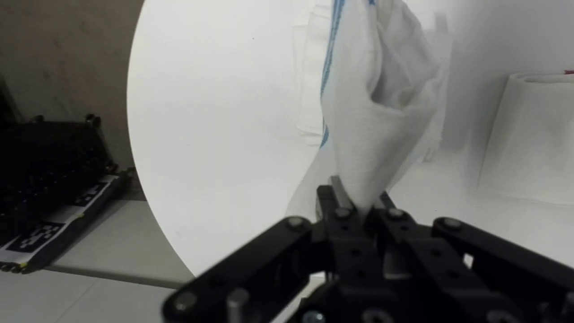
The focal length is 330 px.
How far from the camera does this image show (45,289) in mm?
1125

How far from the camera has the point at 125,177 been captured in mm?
1720

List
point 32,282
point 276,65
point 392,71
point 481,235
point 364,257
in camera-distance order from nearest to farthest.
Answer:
point 364,257
point 481,235
point 392,71
point 276,65
point 32,282

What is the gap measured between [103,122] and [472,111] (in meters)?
1.700

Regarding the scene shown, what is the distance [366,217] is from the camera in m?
0.141

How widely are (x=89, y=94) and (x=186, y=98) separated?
1369 mm

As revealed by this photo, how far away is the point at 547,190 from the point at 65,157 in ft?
5.694

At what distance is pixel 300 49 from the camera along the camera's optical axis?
38.0cm

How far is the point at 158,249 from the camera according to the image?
119.6 centimetres

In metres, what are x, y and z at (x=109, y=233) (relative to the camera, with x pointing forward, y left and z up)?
(1.366, 0.738, -0.294)

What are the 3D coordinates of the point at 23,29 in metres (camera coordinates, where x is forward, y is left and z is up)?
(1.503, 1.204, 0.607)

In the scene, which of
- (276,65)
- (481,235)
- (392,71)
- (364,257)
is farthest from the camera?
(276,65)

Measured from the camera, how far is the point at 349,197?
144 mm

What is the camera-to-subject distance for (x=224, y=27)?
42.3cm

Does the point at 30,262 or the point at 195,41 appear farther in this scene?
the point at 30,262

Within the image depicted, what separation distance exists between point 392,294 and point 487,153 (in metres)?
0.372

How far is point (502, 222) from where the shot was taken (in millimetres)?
427

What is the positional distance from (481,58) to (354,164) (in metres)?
0.288

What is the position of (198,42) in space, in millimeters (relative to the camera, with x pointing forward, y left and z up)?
(447, 121, 162)

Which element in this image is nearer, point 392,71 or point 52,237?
point 392,71

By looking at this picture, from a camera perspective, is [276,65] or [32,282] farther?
[32,282]

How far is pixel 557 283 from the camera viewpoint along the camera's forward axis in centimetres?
9.4

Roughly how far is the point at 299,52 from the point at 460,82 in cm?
18.1
